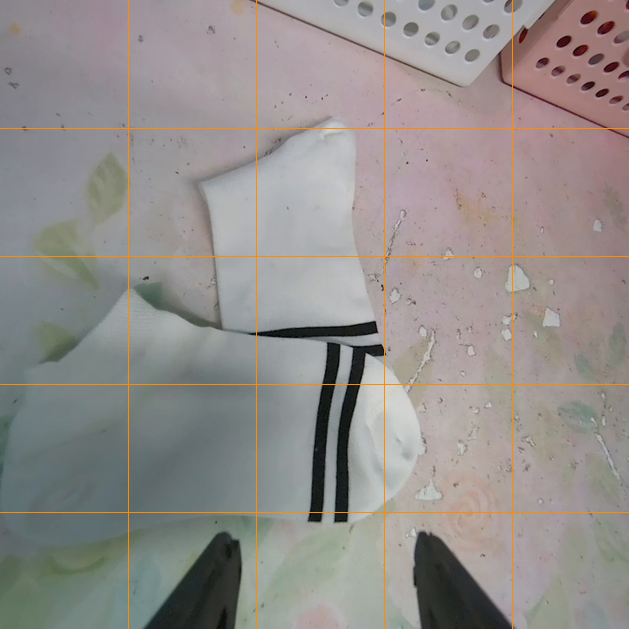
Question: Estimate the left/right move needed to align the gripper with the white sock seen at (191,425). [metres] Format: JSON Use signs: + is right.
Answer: {"right_m": -0.059}

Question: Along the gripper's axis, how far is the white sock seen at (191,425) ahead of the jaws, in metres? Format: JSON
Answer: {"answer_m": 0.058}

